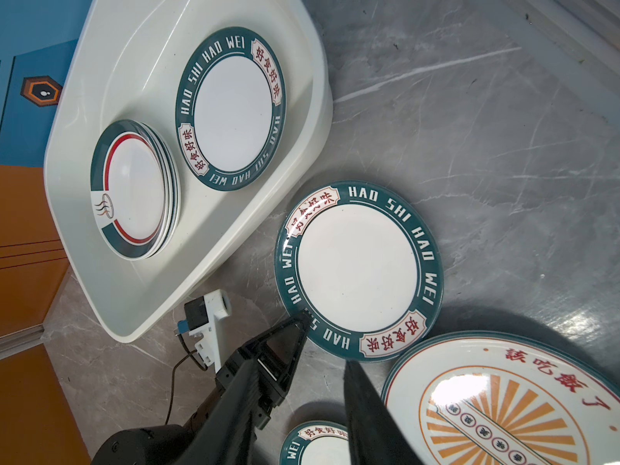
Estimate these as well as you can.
Estimate how far from the lens pixel (138, 310) is.
1: 5.1 in
2: 16.0 in
3: 9.1 in
4: 2.9 in
2: 16.0 in
Estimate how far from the lens pixel (53, 165) is.
1: 24.0 in
2: 15.9 in
2: 15.9 in
Estimate how far from the lens pixel (457, 23) is.
1: 8.9 in
2: 40.6 in
3: 19.0 in
1: 8.9 in
